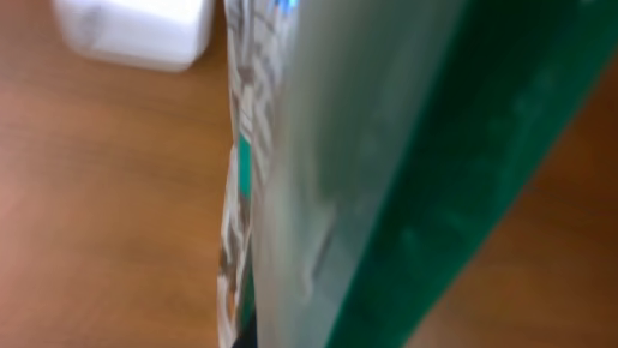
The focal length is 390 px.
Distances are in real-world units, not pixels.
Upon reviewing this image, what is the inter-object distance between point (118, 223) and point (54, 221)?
1.58 inches

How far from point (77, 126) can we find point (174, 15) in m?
0.107

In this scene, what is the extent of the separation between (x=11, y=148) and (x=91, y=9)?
0.110m

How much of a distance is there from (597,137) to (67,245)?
51.7cm

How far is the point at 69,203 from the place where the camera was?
25.8 centimetres

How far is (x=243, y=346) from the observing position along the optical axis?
0.217 feet

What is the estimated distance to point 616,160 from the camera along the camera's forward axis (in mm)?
440

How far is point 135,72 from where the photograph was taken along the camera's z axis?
293 millimetres

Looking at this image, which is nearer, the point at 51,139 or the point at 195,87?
the point at 51,139

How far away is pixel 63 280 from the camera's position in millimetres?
247

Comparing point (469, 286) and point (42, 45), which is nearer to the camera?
point (42, 45)

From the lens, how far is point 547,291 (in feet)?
1.231

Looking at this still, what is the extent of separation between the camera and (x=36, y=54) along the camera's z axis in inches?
10.70

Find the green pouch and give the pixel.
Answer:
[389,171]

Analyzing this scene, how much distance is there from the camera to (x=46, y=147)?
261 millimetres

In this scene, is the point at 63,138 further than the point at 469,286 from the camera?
No

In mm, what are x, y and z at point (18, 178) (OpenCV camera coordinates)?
(-196, 3, 251)

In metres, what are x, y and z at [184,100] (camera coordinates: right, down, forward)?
(-0.098, -0.058, 0.301)
